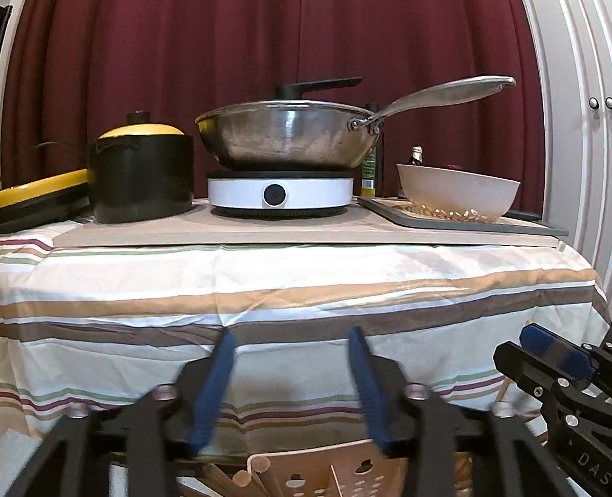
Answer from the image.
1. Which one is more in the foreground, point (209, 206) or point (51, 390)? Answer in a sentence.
Of point (209, 206) and point (51, 390), the lower depth value goes to point (51, 390).
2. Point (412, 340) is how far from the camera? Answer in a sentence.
Point (412, 340) has a depth from the camera of 333 mm.
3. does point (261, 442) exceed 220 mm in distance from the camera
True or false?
True.
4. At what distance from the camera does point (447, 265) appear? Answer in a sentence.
The z-distance from the camera to point (447, 265) is 350 mm.
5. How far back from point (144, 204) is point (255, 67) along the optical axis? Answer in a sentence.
The camera's distance to point (255, 67) is greater than its distance to point (144, 204) by 273 mm.
